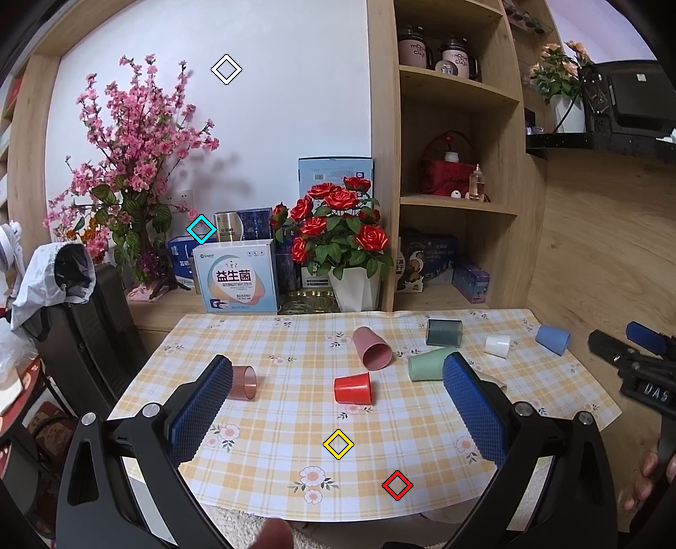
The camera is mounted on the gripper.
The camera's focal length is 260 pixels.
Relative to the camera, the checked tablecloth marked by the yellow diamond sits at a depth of 381 mm.
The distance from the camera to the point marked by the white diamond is 754 mm.
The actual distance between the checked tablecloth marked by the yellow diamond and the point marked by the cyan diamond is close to 1018 mm.
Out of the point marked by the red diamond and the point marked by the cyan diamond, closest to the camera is the point marked by the red diamond.
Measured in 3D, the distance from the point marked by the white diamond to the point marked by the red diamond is 1407 mm.
